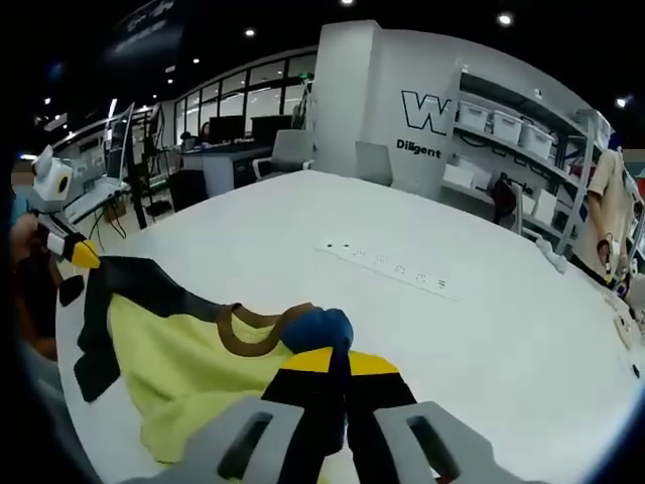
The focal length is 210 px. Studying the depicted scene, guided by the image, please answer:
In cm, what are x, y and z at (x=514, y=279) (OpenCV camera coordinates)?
(44.3, 6.7, 38.4)

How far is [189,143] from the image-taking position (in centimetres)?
242.4

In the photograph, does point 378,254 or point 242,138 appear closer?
point 378,254

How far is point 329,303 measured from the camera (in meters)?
0.30

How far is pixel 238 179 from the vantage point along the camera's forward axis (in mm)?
1873

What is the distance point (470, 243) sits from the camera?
51.5 cm

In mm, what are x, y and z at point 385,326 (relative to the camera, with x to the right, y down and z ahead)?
(68, 99, 268)

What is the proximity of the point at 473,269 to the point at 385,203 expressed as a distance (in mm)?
380

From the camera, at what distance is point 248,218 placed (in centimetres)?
49.9

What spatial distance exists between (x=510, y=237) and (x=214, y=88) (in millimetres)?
5689

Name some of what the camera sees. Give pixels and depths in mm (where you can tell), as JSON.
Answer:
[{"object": "table", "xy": [485, 334], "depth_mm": 254}, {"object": "black sleeve", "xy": [142, 283]}]

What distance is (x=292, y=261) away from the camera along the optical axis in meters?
0.37

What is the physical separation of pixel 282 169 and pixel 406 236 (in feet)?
6.13

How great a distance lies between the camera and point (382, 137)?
219.6 cm

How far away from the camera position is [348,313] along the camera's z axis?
0.28 m

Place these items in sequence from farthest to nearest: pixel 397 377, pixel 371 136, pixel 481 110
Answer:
pixel 371 136, pixel 481 110, pixel 397 377

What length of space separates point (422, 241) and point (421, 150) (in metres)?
2.11
